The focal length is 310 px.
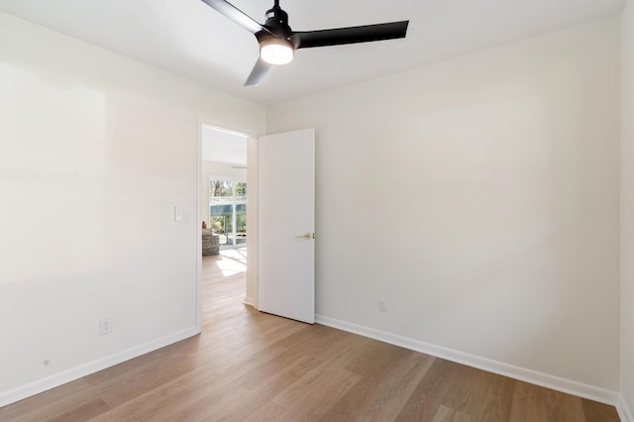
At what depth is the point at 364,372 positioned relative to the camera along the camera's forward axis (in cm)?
238

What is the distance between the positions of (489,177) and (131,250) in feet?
9.76

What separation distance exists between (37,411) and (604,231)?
379cm

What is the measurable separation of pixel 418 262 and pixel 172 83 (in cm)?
278

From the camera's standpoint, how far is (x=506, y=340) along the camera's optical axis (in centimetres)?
235

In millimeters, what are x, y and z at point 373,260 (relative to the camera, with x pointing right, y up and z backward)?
(555, -478, -3012)

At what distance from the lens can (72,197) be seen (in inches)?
89.3

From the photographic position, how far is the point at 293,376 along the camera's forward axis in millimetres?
2311

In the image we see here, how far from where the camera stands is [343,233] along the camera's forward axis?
10.6ft

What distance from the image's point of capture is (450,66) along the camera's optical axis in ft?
8.47

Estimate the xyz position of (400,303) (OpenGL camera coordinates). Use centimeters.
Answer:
(77, -86, -285)

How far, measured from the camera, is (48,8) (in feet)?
6.34

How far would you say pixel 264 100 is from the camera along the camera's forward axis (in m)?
3.61

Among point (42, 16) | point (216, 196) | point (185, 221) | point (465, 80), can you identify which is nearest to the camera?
point (42, 16)

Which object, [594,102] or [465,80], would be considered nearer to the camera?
[594,102]

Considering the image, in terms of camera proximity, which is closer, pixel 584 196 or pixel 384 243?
pixel 584 196

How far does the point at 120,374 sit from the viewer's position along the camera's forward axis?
2.33 m

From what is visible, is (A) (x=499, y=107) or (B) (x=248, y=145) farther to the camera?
(B) (x=248, y=145)

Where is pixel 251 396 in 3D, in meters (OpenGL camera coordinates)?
(-0.44, -1.24, -2.06)

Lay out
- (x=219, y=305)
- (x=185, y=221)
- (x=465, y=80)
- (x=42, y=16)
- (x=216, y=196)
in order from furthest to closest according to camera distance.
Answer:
(x=216, y=196)
(x=219, y=305)
(x=185, y=221)
(x=465, y=80)
(x=42, y=16)

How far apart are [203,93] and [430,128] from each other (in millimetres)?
2227

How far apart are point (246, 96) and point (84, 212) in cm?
197

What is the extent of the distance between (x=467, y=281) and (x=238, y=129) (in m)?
2.77
